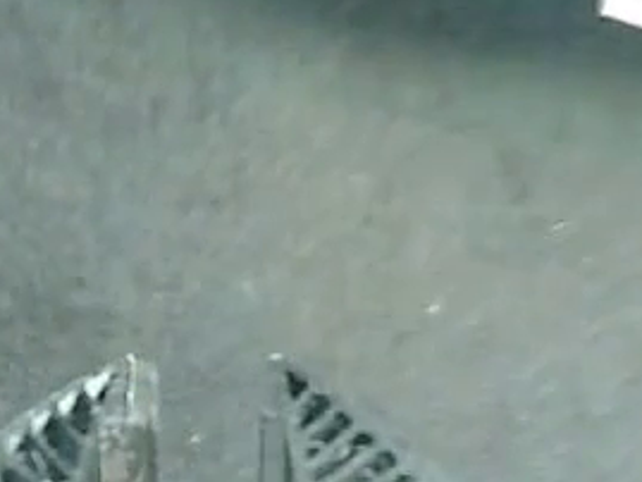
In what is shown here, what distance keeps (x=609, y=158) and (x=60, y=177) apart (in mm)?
96

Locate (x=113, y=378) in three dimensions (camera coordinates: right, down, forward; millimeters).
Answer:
(-25, 16, 128)

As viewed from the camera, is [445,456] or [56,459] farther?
[445,456]

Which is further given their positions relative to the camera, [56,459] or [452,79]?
[452,79]

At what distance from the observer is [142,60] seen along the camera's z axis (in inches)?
6.69

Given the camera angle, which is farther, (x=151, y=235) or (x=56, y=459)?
(x=151, y=235)

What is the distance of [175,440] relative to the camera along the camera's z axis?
0.161m

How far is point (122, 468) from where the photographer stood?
0.121m

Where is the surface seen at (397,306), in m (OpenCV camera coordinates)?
(0.012, 0.011, 0.177)

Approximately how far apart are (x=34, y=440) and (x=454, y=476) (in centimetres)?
8.2

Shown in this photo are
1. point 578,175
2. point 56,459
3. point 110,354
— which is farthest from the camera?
point 578,175

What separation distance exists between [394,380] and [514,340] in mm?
22

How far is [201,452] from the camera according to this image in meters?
0.162

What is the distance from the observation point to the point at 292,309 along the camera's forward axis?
171mm

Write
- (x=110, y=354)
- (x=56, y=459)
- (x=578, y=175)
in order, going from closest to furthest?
(x=56, y=459), (x=110, y=354), (x=578, y=175)

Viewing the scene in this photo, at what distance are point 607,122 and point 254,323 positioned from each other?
0.075m

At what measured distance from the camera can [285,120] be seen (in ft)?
0.580

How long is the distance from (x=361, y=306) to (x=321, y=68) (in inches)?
1.58

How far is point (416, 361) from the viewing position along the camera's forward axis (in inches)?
6.95

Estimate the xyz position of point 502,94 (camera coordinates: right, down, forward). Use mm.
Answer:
(31, -25, 192)

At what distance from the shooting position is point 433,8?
7.50 inches

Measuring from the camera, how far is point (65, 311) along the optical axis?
0.158 m

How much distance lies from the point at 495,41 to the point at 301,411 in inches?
3.74
